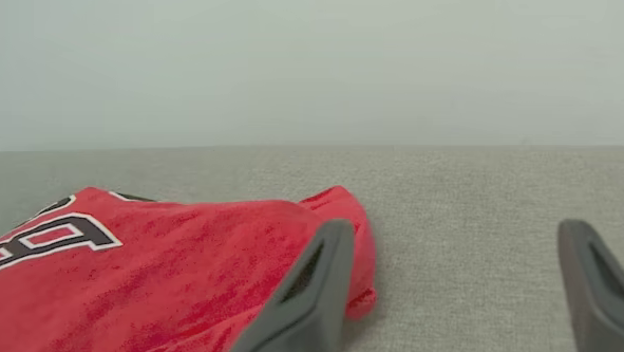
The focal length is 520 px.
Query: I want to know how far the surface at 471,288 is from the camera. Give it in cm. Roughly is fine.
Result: It's 28 cm away.
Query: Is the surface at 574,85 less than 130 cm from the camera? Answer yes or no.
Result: yes
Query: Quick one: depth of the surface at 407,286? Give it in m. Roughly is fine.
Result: About 0.29 m.
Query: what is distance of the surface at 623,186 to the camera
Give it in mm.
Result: It's 338 mm away.
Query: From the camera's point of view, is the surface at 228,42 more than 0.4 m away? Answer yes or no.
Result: yes
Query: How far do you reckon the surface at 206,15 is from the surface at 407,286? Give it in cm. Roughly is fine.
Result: 48 cm or so.
